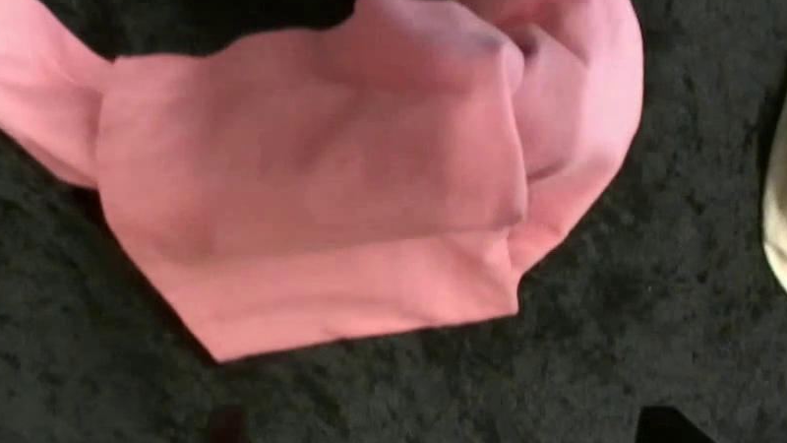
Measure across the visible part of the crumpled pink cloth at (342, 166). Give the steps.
True span ≈ 20.5 cm
Edges: (49, 171), (622, 162)
Apparent span = √((622 − 49)² + (171 − 162)²) = 573 px
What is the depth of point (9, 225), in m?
0.274
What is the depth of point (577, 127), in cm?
22.8
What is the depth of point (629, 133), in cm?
25.4
